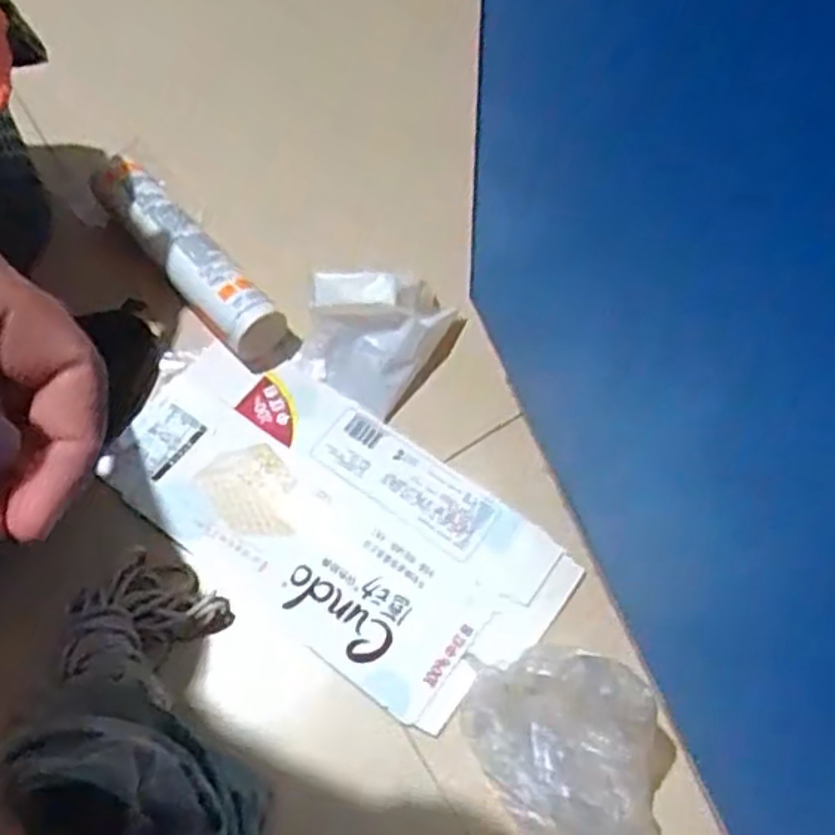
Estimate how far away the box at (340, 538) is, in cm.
61.3
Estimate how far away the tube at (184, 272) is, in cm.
68.3
